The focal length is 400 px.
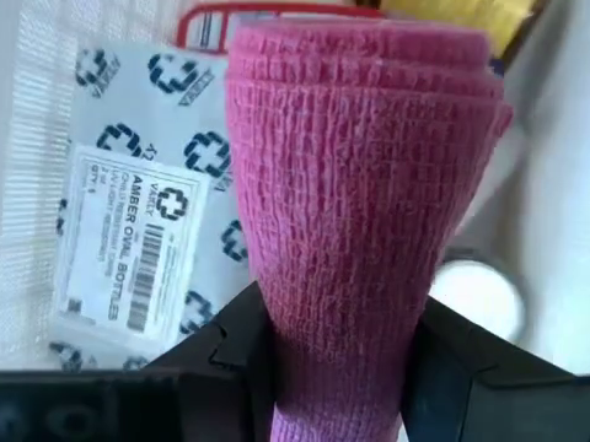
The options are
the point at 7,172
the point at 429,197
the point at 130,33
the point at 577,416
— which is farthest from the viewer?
the point at 130,33

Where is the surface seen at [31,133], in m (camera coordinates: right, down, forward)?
(-0.150, -0.050, 0.227)

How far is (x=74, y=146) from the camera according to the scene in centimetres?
22.7

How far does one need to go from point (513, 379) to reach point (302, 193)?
0.041m

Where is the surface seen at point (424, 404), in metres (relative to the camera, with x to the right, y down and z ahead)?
(0.025, 0.035, 0.075)

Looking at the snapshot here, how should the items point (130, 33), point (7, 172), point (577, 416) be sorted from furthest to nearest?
1. point (130, 33)
2. point (7, 172)
3. point (577, 416)

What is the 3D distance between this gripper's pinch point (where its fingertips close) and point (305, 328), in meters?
0.038

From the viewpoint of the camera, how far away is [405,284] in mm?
68

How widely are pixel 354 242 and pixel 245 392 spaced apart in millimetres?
30

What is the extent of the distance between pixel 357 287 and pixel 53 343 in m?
0.234

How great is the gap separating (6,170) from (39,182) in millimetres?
18

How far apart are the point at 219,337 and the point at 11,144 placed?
21.7 centimetres

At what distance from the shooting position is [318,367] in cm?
7.5

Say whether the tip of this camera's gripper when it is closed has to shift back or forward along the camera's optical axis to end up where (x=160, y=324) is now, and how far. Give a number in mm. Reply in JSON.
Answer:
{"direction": "forward", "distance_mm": 115}

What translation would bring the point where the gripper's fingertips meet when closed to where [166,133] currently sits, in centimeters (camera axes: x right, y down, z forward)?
(-8.2, -6.8, 11.0)

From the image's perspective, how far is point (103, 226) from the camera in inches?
8.90

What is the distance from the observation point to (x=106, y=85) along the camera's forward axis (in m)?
0.222

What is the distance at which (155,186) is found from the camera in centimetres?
22.1

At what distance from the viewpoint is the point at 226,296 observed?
0.778 feet

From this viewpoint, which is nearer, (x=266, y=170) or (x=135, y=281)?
(x=266, y=170)

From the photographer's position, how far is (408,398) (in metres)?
0.082

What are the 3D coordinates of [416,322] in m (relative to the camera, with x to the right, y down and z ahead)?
(0.023, 0.019, 0.076)

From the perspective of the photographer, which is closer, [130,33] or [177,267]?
[177,267]

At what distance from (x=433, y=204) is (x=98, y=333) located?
22.5 cm

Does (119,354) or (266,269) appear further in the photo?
(119,354)

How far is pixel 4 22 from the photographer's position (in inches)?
8.16

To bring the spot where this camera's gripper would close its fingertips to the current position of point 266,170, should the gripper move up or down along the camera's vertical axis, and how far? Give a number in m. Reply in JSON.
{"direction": "up", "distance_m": 0.028}
